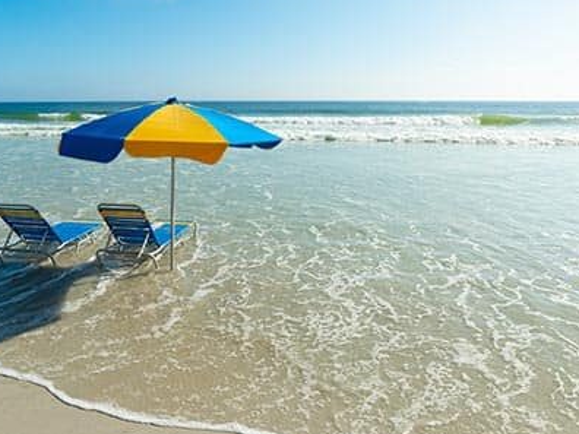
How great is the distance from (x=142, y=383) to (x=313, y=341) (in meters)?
1.80

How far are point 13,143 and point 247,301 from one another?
76.5 ft

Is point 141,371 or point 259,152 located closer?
point 141,371

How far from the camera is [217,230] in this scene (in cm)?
900

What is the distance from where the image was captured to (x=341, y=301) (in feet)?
20.5

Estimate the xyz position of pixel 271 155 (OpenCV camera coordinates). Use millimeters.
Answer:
(-881, -2546, 20058)

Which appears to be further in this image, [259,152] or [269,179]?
[259,152]

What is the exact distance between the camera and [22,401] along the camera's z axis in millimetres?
3810

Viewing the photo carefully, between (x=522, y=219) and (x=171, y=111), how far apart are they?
25.9 ft

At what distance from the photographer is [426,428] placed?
4.02m

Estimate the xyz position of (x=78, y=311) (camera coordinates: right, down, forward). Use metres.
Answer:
(-2.47, 1.10, 5.52)

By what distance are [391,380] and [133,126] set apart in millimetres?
3675

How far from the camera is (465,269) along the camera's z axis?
760 cm

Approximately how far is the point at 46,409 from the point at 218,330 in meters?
1.94

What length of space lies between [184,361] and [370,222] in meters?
5.94

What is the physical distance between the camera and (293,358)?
4878mm

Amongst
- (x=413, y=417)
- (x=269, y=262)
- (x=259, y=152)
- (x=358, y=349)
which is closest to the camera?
(x=413, y=417)

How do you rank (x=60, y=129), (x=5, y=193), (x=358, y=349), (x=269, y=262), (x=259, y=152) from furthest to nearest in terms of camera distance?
(x=60, y=129), (x=259, y=152), (x=5, y=193), (x=269, y=262), (x=358, y=349)

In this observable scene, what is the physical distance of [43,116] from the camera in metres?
46.0

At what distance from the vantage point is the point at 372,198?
1233cm

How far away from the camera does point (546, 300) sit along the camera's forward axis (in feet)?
21.9

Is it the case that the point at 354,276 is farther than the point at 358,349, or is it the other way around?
the point at 354,276

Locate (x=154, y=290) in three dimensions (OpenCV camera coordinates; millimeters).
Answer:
(-1779, 934, 6252)
